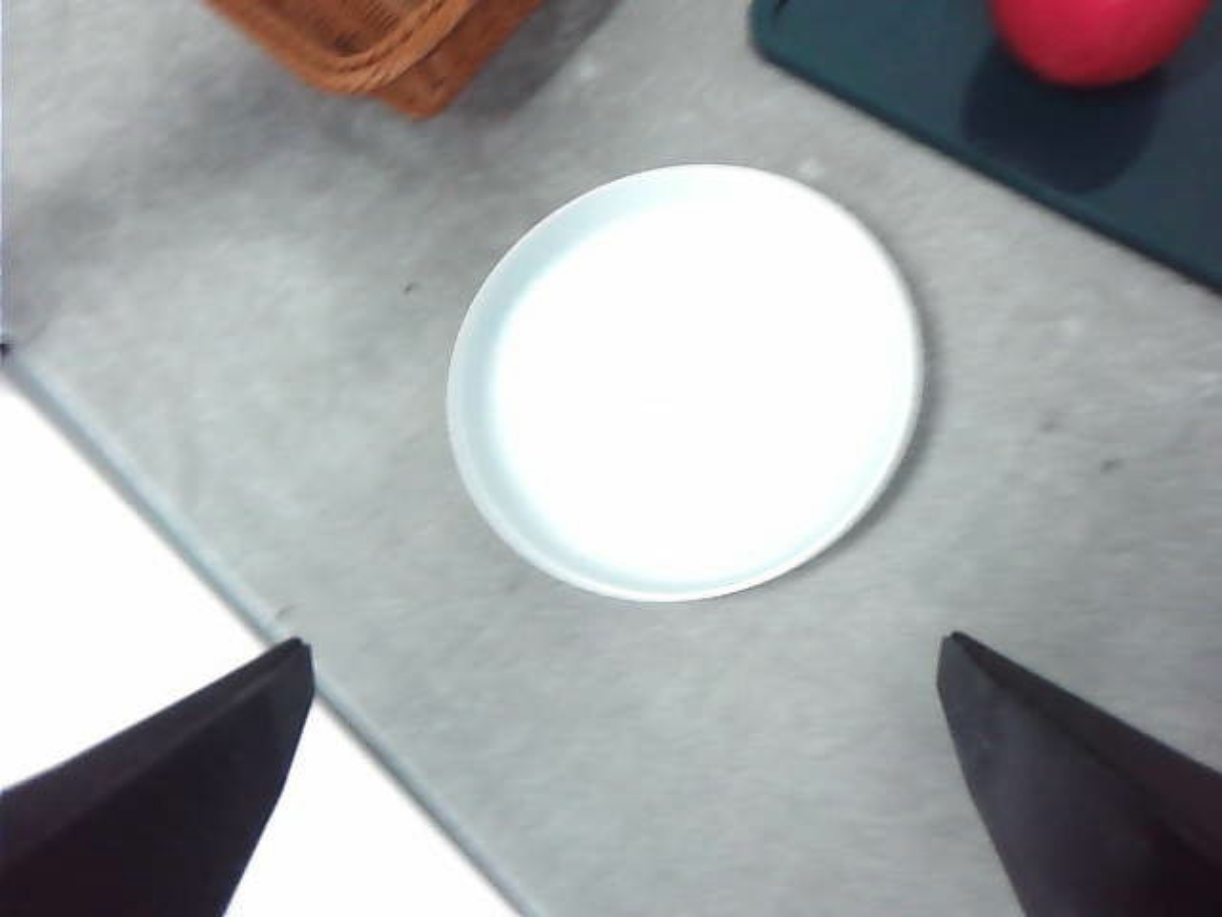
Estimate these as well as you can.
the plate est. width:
19.0 cm
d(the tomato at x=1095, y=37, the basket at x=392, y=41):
27.9 cm
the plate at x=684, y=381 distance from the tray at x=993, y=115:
16.8 cm
